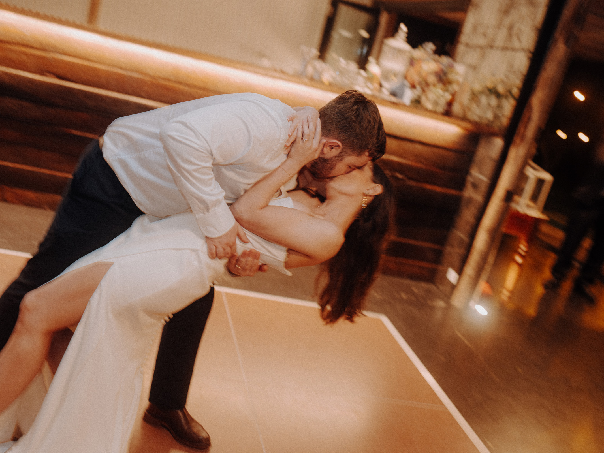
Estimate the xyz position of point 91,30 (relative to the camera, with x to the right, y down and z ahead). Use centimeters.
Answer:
(-134, -125, 337)

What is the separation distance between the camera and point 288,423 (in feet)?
7.10

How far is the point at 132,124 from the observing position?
1618mm

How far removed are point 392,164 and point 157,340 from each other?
2.29m

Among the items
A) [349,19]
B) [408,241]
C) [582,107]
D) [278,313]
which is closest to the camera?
[278,313]

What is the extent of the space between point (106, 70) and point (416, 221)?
8.28 ft

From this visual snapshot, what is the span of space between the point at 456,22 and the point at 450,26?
4.0 inches

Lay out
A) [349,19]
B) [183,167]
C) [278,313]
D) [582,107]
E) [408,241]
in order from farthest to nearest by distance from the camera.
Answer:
[582,107], [349,19], [408,241], [278,313], [183,167]

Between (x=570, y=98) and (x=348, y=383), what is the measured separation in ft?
29.0

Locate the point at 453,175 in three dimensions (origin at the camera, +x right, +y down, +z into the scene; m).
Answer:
(1.19, -0.40, 4.21)

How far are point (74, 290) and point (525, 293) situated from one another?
13.8ft

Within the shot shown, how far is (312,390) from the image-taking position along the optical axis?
8.00 ft

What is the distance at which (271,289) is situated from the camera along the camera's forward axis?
136 inches

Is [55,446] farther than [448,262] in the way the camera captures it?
No

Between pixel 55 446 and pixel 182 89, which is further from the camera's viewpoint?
pixel 182 89

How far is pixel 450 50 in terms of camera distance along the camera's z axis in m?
5.98

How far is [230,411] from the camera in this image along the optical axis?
212 cm

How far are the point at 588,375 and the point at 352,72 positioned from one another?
2604mm

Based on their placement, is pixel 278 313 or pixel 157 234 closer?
pixel 157 234

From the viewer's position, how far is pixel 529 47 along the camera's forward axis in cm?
374

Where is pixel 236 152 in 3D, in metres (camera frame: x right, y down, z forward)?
(-0.18, -0.20, 1.47)

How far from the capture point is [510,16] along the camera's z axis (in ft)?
12.8

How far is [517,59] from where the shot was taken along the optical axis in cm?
382
